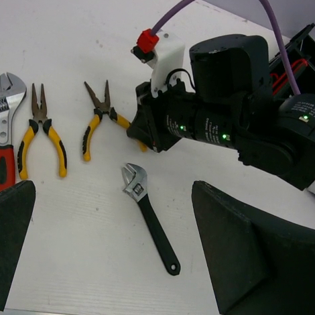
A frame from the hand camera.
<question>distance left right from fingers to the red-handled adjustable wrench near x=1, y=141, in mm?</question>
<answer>Left by 174 millimetres.</answer>
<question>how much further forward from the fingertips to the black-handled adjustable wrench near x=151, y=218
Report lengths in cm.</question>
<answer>10.8 centimetres.</answer>
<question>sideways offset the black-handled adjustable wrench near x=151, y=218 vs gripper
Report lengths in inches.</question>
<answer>Right by 2.0 inches.</answer>
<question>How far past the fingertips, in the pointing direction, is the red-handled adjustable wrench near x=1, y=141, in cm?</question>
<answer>18.1 centimetres.</answer>
